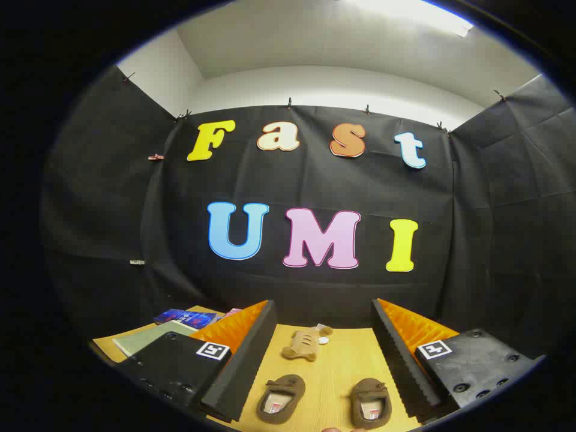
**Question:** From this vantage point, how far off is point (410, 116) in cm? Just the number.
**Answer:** 96.6

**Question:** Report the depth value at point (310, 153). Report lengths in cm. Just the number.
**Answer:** 95.7

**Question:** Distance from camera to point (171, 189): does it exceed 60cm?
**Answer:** Yes.

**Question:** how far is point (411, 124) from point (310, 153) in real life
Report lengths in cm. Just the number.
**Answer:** 69.4

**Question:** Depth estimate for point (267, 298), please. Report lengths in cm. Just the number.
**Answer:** 90.2

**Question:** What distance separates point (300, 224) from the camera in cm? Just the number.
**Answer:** 92.0

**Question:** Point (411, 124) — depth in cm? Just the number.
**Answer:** 91.7

